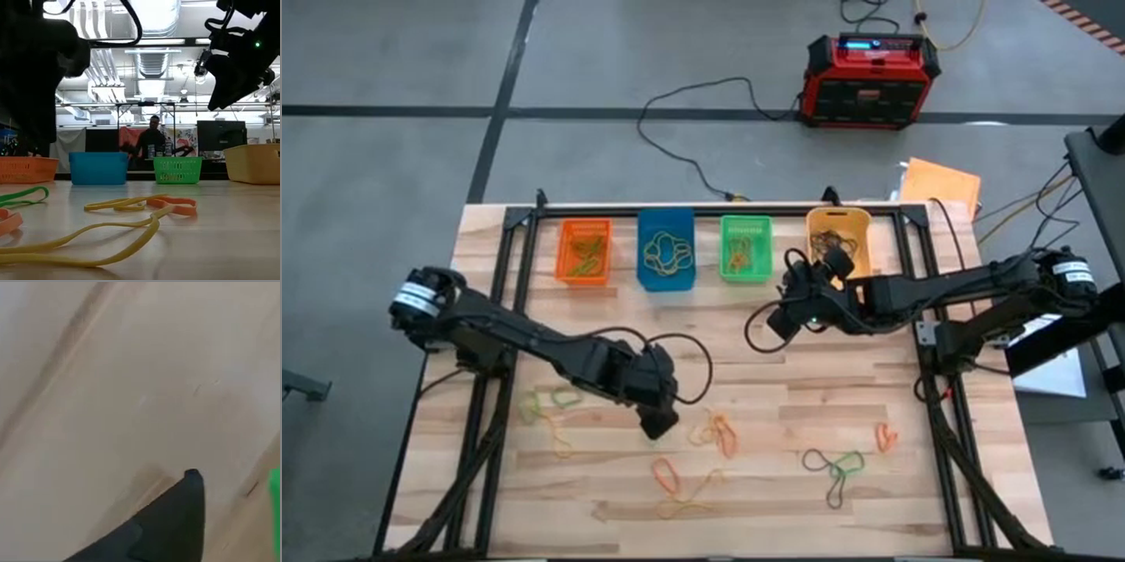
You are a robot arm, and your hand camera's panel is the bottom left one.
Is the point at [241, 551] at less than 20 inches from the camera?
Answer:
Yes.
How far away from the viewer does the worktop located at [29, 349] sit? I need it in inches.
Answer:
6.8
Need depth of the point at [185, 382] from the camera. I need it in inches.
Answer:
6.5
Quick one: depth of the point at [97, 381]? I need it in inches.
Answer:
6.7
